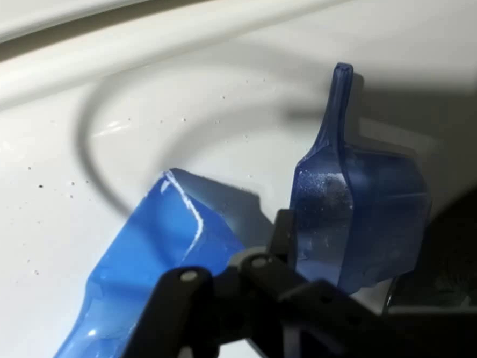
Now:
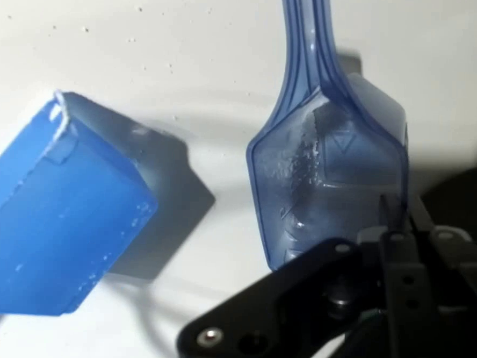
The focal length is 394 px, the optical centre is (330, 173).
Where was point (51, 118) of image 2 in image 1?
[162, 190]
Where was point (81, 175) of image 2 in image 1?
[209, 254]
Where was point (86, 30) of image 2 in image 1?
[184, 120]
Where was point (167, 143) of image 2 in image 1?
[245, 196]
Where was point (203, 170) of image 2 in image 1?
[269, 210]
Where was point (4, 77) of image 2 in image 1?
[128, 165]
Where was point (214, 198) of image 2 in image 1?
hidden
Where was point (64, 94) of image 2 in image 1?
[170, 171]
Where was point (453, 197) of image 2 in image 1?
[469, 209]
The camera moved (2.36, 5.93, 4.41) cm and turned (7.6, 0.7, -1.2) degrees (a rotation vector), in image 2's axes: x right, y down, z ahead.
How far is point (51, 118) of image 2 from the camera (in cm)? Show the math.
Match in image 1: (162, 190)
Lens distortion: small
Corrected for the turn = (162, 190) rotated by (-7.6, -0.7, 1.2) degrees = (153, 240)
Disparity in y = 240 − 118 = 122 px
Pixels from centre = 240 − 173 = 67 px
Depth = (focal length × move down − pixels from centre × move ahead) / disparity = (394 × 5.93 − 67 × 4.41) / 122 = (2336.42 − 295.47) / 122 = 2040.95 / 122 = 16.7 cm
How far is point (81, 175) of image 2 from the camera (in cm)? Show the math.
Match in image 1: (209, 254)
Lens distortion: small
Corrected for the turn = (209, 254) rotated by (-7.6, -0.7, 1.2) degrees = (197, 308)
Disparity in y = 308 − 175 = 133 px
Pixels from centre = 308 − 173 = 135 px
Depth = (focal length × move down − pixels from centre × move ahead) / disparity = (394 × 5.93 − 135 × 4.41) / 133 = (2336.42 − 595.35) / 133 = 1741.07 / 133 = 13.1 cm
